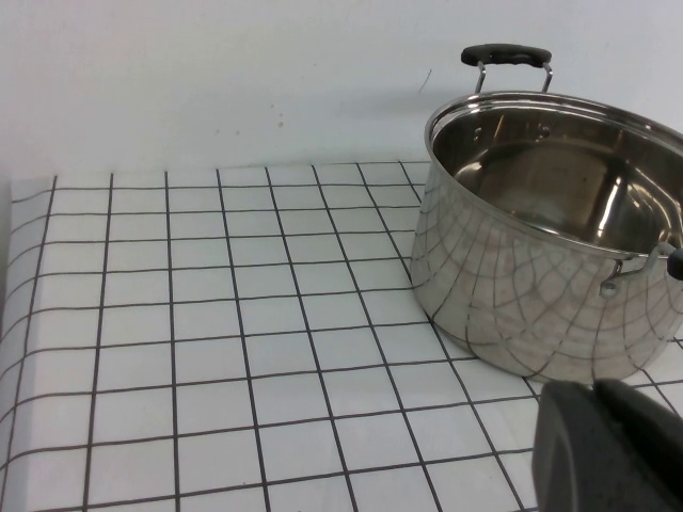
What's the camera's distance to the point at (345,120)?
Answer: Depth: 66.1 centimeters.
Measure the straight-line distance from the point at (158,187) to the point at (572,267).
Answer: About 38.6 centimeters, straight-line.
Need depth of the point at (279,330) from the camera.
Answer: It's roughly 47.9 centimeters from the lens.
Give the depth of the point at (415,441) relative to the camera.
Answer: It's about 41.5 centimeters away.
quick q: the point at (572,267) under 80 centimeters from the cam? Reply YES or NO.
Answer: YES
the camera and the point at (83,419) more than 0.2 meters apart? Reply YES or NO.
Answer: YES
